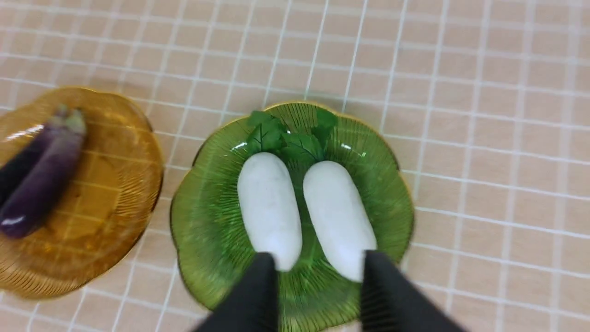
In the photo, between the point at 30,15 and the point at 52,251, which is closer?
the point at 52,251

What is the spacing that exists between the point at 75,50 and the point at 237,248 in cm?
29.3

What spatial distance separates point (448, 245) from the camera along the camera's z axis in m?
0.386

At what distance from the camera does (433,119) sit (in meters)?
0.405

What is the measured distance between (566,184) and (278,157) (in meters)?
0.263

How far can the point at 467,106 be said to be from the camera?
402 mm

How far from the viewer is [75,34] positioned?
0.475m

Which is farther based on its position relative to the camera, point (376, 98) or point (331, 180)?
point (376, 98)

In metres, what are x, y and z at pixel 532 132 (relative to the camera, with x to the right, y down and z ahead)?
(0.212, -0.038, 0.390)

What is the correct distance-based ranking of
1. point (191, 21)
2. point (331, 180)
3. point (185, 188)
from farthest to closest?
point (191, 21)
point (185, 188)
point (331, 180)

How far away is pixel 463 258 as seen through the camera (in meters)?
0.382

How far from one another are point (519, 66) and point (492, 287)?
0.208 meters

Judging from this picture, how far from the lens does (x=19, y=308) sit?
430mm

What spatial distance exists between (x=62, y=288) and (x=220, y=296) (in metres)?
0.157

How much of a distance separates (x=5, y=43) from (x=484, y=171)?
1.798ft

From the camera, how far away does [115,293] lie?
42.1 cm

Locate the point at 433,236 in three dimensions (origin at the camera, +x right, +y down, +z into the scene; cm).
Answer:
(12.0, 5.8, 38.9)

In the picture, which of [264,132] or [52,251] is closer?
[264,132]

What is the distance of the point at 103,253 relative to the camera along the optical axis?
16.20 inches

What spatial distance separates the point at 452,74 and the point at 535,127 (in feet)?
0.297

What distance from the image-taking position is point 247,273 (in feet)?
0.329

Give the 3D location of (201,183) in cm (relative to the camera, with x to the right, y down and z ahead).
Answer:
(-10.0, 0.9, 40.7)

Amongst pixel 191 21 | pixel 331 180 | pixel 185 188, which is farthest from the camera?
pixel 191 21
